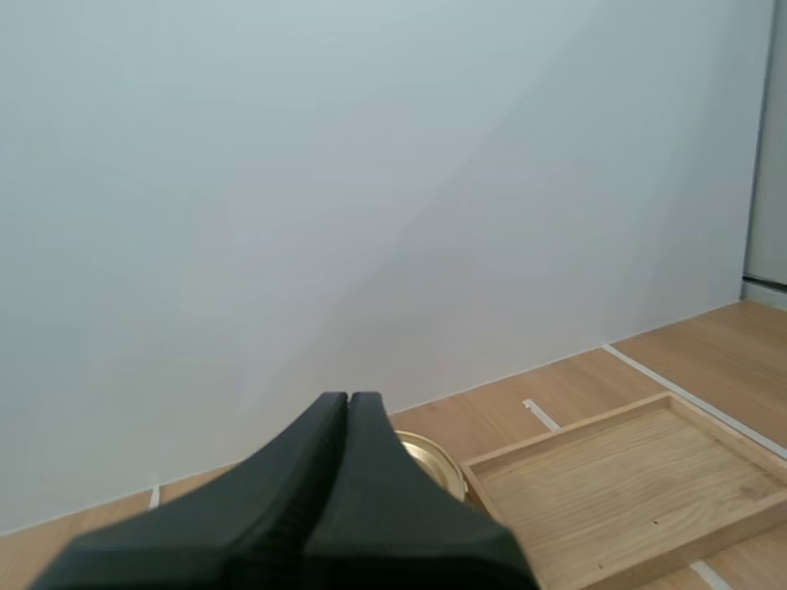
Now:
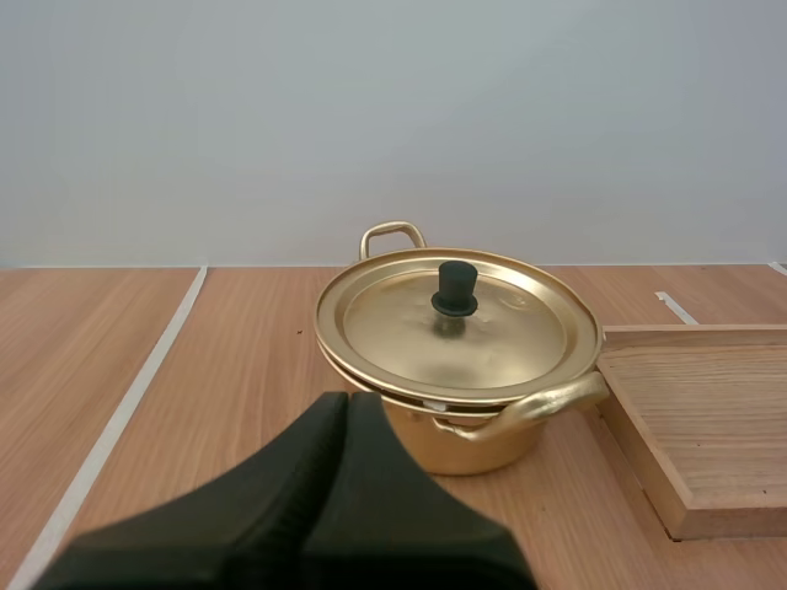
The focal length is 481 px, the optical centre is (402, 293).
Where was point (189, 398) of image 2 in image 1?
out of view
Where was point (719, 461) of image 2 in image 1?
[570, 550]
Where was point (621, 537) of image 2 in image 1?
out of view
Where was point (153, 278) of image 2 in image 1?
[112, 515]
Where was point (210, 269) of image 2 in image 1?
[162, 487]
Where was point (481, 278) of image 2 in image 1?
hidden
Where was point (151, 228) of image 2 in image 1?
[103, 471]
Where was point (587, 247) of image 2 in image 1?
[465, 377]
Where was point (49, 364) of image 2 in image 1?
out of view
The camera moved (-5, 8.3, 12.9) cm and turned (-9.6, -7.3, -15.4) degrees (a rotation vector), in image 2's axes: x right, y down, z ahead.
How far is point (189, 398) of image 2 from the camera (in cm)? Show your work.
Same point in image 1: out of view, so can't triangulate
Estimated depth ≈ 32.3 cm
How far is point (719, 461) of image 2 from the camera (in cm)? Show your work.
Same point in image 1: (570, 550)
Lens distortion: small
Corrected for the turn = (570, 550) rotated by (9.6, 7.3, 15.4) degrees = (562, 504)
Disparity in x = 562 - 719 = -157 px
Pixels from centre = 562 - 402 = 160 px
Depth = (focal length * move right - pixels from centre * move ahead) / disparity = (481 * (-5) - 160 * 12.9) / (-157) = (-2405 - 2064) / (-157) = -4469 / (-157) = 28.5 cm
